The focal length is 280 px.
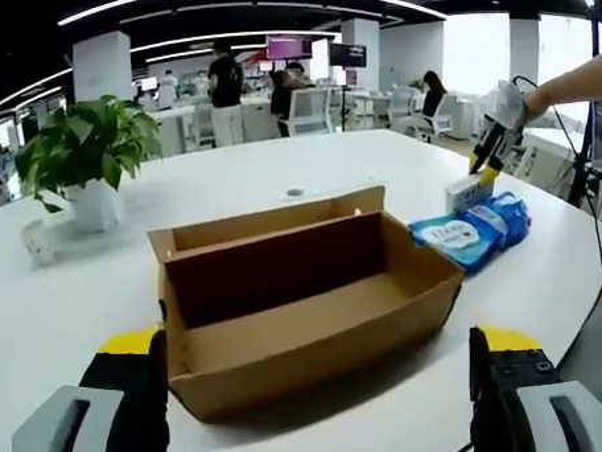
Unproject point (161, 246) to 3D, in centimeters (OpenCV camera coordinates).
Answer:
(-17.5, 2.7, 32.0)

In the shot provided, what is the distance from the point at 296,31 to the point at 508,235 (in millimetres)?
7449

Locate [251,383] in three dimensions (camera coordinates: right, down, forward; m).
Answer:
(-0.041, 0.125, 0.195)

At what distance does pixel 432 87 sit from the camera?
289.4cm

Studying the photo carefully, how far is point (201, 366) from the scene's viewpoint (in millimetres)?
263

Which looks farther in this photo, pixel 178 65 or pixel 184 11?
pixel 178 65

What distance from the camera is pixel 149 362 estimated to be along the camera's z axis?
0.075 meters

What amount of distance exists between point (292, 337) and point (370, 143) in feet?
2.988

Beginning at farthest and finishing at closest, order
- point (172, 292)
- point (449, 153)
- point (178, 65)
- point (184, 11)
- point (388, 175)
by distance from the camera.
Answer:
point (178, 65) → point (184, 11) → point (449, 153) → point (388, 175) → point (172, 292)

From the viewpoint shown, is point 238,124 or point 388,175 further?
point 238,124

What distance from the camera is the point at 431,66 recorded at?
499.8 centimetres

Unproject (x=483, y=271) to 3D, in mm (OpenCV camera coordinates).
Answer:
(282, 76, 364)

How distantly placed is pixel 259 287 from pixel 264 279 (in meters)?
0.013

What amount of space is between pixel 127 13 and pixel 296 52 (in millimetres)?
3370

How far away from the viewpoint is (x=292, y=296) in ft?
1.168

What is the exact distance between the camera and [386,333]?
22.9 cm

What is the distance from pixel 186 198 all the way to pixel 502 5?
5.915 meters

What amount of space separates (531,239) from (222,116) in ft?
9.139

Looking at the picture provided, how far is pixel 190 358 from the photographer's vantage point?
268mm

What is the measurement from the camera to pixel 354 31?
18.096 feet

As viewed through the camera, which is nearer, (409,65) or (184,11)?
(184,11)

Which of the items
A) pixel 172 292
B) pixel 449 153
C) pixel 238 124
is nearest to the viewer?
pixel 172 292

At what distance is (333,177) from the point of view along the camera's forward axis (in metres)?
0.724
